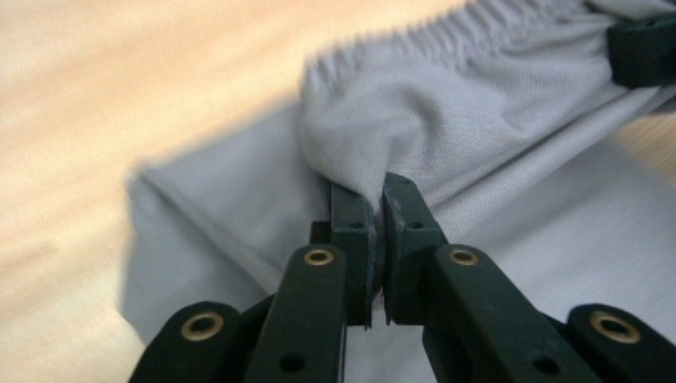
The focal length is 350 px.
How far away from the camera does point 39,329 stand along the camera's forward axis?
13.2 centimetres

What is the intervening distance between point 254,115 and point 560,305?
0.166m

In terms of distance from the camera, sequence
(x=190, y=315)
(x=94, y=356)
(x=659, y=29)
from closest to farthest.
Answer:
(x=190, y=315)
(x=659, y=29)
(x=94, y=356)

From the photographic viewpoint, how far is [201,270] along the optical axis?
5.27 inches

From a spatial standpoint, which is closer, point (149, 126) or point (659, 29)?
point (659, 29)

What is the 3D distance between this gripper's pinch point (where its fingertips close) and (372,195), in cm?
2.0

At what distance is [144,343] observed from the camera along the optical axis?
132 mm

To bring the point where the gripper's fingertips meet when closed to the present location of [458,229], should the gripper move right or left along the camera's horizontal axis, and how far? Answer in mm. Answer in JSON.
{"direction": "right", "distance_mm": 27}

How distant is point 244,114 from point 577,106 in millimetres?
144

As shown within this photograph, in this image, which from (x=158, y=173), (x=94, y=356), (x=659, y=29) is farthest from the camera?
(x=158, y=173)

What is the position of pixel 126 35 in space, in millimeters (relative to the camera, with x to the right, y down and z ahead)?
(-121, -89, 197)

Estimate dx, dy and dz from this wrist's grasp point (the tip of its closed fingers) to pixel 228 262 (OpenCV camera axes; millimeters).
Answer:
(-53, 22, 23)

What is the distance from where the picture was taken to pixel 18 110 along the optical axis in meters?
0.173

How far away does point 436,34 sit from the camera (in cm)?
14.1

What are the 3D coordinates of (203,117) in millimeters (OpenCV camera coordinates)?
(-68, -38, 176)

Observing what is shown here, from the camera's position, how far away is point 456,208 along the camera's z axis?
10.6 centimetres

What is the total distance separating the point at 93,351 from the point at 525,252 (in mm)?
182

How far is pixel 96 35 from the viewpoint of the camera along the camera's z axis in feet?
0.643

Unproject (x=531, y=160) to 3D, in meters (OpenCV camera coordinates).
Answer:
(0.065, -0.010, 0.114)

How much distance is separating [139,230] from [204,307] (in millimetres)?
105

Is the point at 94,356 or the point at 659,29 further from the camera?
the point at 94,356

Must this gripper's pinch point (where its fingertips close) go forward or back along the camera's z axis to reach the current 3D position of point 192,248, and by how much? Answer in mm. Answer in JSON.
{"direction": "forward", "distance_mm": 27}

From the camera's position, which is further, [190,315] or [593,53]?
[593,53]

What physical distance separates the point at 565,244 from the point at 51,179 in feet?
0.781

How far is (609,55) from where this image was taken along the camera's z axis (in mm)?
107

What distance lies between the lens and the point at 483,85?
126mm

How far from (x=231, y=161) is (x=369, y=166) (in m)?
0.090
